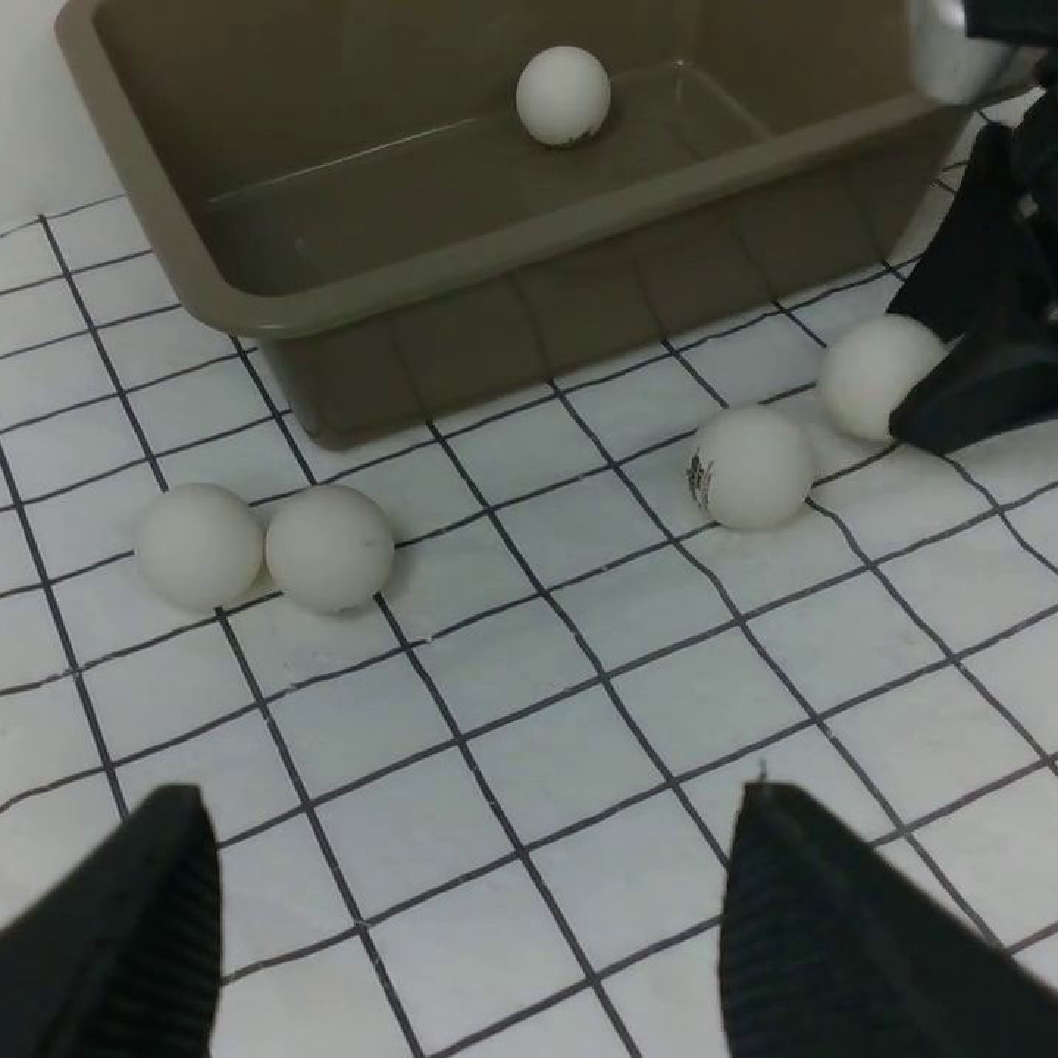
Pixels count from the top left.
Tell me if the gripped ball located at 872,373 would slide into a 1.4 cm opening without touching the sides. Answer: Nope.
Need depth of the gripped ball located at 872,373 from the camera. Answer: 42.6 cm.
